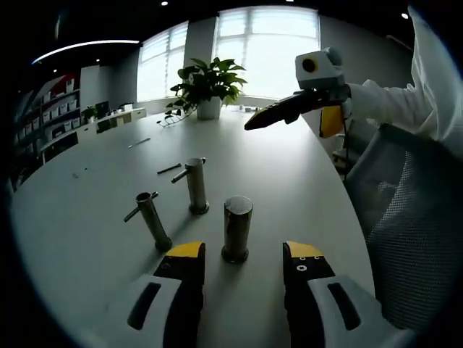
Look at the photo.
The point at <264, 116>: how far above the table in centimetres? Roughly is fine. about 10 centimetres
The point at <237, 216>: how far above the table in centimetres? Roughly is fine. about 6 centimetres
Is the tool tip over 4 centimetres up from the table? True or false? false
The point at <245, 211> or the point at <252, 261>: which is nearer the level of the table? the point at <252, 261>
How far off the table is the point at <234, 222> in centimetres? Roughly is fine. about 6 centimetres
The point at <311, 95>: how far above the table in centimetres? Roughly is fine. about 15 centimetres
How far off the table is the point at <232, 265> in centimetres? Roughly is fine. about 0 centimetres
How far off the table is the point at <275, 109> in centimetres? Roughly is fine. about 12 centimetres
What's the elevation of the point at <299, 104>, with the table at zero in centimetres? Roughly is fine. about 13 centimetres
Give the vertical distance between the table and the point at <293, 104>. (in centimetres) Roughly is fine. about 13 centimetres
